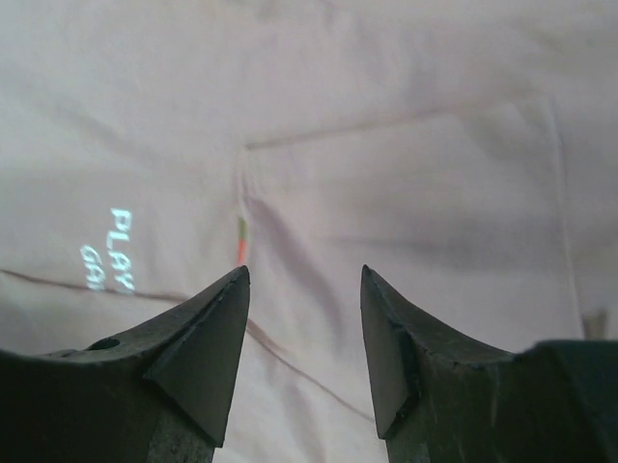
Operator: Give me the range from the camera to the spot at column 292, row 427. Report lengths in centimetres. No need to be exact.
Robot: around 24 cm
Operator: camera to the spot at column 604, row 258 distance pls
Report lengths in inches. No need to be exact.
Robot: around 8 in
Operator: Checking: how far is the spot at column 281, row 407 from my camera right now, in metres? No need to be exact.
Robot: around 0.24 m
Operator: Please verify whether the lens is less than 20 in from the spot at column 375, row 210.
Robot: yes
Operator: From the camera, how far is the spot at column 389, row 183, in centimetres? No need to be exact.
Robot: around 20 cm
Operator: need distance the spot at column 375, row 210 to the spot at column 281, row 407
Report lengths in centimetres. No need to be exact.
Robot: around 14 cm
